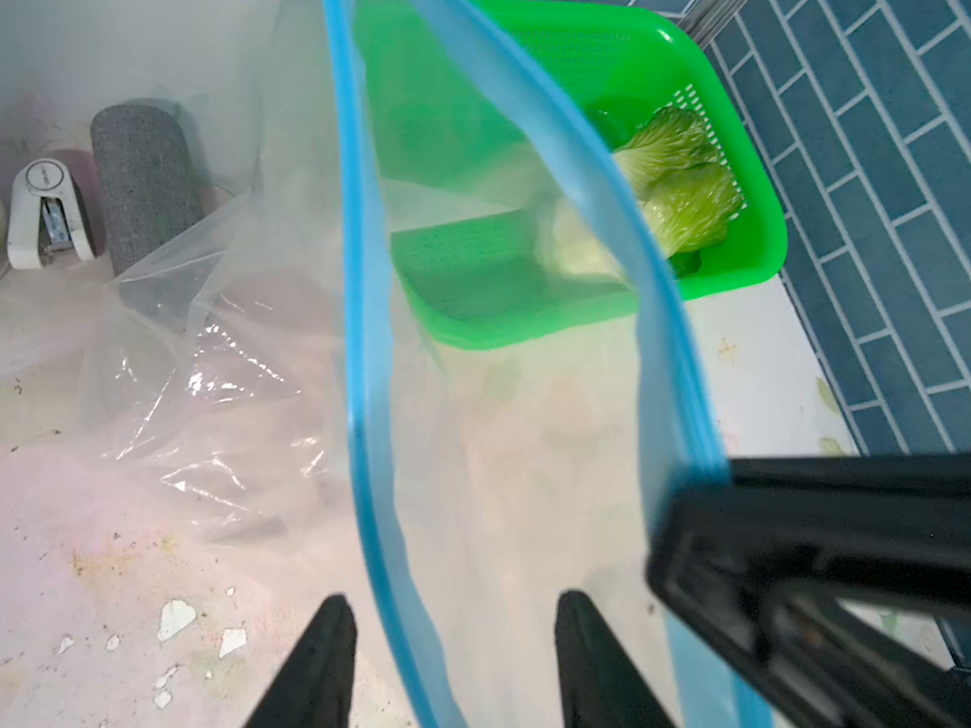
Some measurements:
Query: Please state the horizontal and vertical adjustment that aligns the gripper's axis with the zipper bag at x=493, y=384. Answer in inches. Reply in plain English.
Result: The in-plane displacement from the gripper axis to the zipper bag at x=493, y=384 amounts to 1.2 inches to the right and 6.4 inches down.
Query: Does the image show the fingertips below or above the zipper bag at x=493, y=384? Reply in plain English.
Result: The fingertips appear below the zipper bag at x=493, y=384 in the image.
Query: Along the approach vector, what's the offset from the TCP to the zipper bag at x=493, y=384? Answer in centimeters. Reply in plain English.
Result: The forward offset of the zipper bag at x=493, y=384 from the gripper's fingertips along the approach axis is 29.1 centimeters.
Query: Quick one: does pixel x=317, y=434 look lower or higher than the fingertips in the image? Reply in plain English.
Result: Pixel x=317, y=434 is higher in the image.
